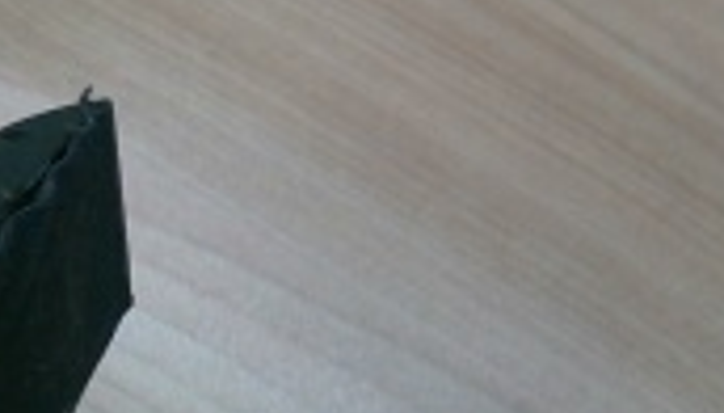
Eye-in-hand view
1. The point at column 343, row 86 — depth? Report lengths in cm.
19.6
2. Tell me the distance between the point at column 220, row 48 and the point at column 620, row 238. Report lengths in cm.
9.4
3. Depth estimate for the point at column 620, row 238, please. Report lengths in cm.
18.7
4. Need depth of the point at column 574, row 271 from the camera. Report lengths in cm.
18.4
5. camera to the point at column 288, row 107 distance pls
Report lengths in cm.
19.3
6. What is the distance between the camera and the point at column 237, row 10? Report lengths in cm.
20.1
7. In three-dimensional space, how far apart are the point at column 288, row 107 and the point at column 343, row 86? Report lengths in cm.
1.3
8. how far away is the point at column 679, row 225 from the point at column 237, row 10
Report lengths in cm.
10.6
